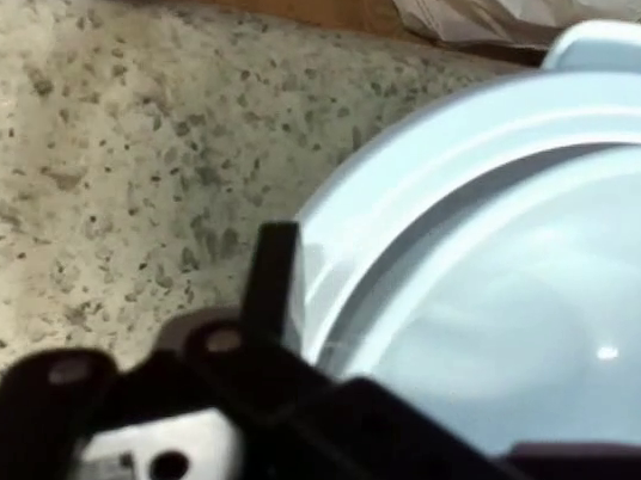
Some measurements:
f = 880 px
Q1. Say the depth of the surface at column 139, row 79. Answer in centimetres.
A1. 24.4

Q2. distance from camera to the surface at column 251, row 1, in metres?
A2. 1.087

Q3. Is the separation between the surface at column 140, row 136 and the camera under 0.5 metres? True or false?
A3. true

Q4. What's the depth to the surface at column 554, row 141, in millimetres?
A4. 188

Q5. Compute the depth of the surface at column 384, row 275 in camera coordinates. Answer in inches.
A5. 7.4

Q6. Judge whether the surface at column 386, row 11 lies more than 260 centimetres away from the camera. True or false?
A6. false

